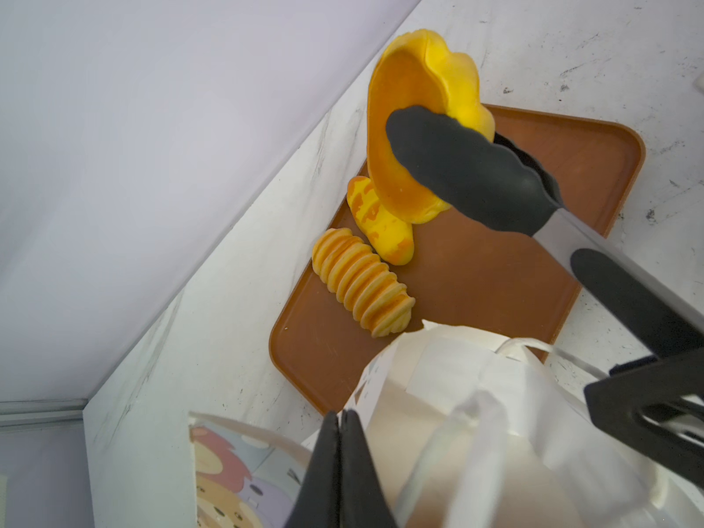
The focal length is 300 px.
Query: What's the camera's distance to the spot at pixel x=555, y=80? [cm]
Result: 33.5 centimeters
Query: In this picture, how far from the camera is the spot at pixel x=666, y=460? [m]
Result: 0.104 meters
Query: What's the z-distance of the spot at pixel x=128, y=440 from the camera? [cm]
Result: 47.2 centimeters
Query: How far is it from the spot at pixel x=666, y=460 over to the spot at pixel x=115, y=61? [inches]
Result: 20.1 inches
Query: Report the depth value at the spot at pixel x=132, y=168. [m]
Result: 0.393 meters
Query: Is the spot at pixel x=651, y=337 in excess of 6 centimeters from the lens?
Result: yes
